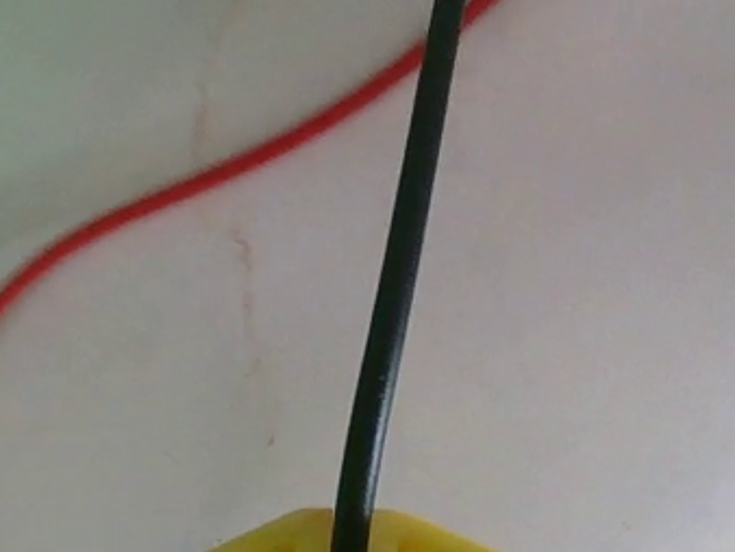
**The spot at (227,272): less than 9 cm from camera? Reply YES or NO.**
NO

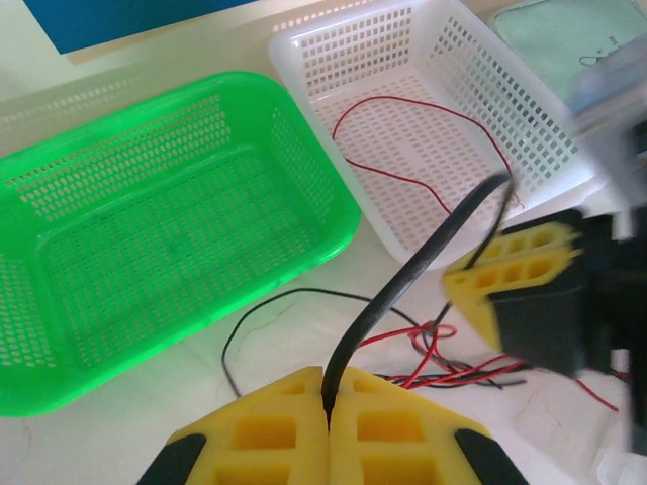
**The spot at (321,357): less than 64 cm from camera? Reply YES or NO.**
YES

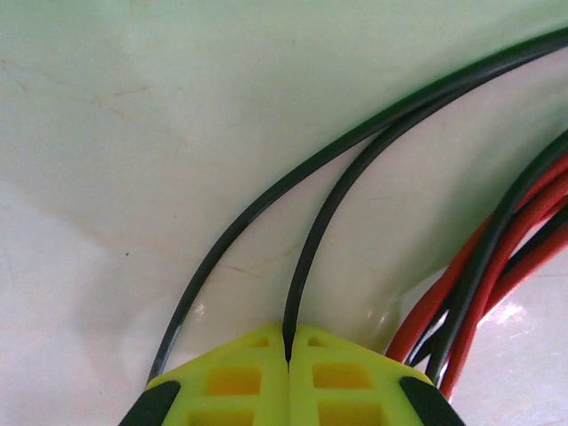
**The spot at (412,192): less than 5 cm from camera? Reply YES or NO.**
NO

